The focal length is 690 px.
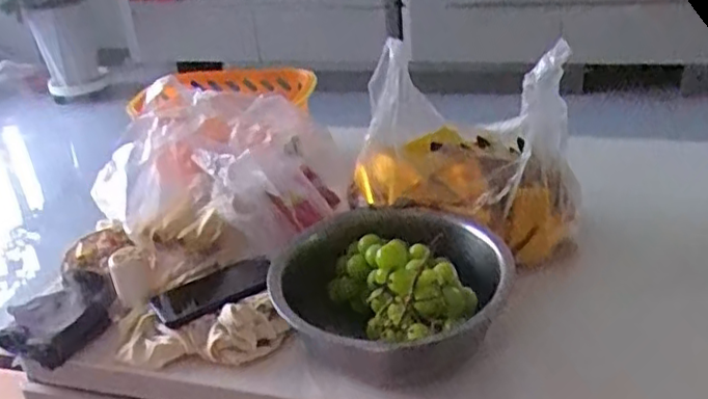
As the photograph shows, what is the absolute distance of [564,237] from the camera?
88.6 cm

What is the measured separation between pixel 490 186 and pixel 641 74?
2.14m

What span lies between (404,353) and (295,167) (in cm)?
40.6

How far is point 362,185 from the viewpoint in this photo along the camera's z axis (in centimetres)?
88.9

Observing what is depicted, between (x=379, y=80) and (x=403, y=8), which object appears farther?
(x=403, y=8)

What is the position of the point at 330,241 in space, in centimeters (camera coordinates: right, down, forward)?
(-2.9, 5.2, 85.7)

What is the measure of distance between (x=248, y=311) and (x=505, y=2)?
2076 mm

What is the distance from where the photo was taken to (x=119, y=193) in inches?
37.81

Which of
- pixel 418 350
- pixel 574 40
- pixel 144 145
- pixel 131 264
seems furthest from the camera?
pixel 574 40

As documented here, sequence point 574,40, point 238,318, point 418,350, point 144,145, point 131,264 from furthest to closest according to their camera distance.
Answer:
1. point 574,40
2. point 144,145
3. point 131,264
4. point 238,318
5. point 418,350

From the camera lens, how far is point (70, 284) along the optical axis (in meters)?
0.92

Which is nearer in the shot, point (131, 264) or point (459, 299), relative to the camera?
point (459, 299)

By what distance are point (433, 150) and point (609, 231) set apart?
0.25 meters

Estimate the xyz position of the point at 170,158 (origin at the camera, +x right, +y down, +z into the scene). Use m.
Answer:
(-0.273, -0.061, 1.024)

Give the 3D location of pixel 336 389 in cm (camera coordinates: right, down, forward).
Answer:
(-1.9, 20.7, 75.1)

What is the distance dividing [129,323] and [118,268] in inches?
3.02

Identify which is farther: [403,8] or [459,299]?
[403,8]

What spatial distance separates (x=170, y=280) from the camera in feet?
2.96

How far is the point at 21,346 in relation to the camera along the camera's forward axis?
0.87 m

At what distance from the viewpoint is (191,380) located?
2.577 ft

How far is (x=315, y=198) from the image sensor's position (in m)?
1.03

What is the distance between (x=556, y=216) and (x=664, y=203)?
0.17 metres

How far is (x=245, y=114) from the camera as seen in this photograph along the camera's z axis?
3.469 feet
